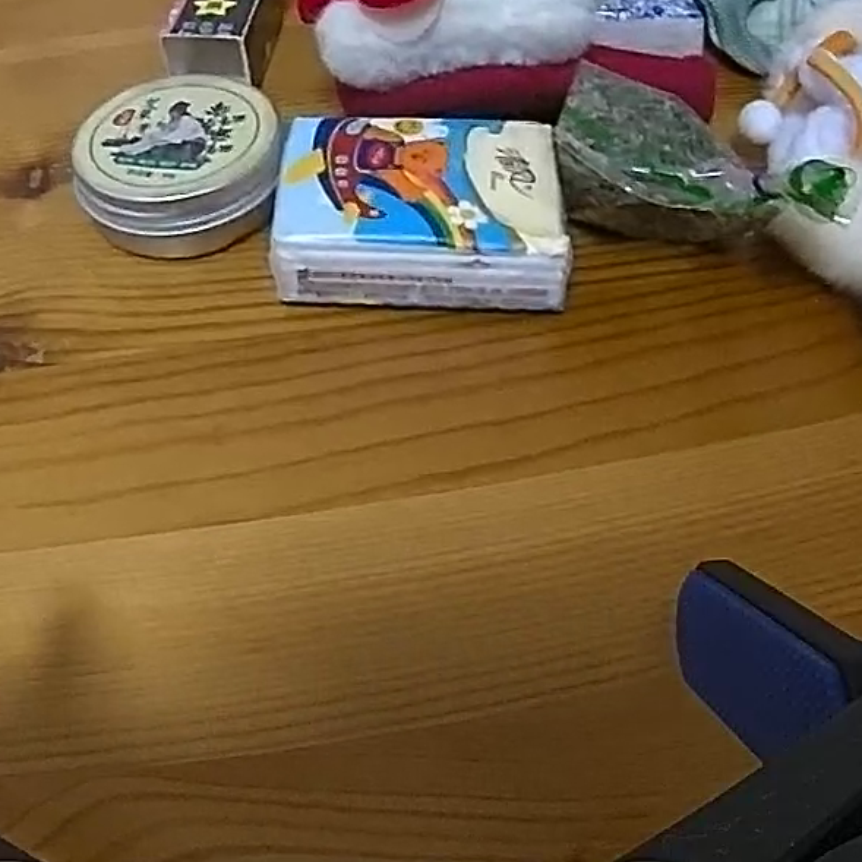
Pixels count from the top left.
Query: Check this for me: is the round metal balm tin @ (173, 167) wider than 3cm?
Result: Yes.
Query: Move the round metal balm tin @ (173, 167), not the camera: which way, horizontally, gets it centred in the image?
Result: right
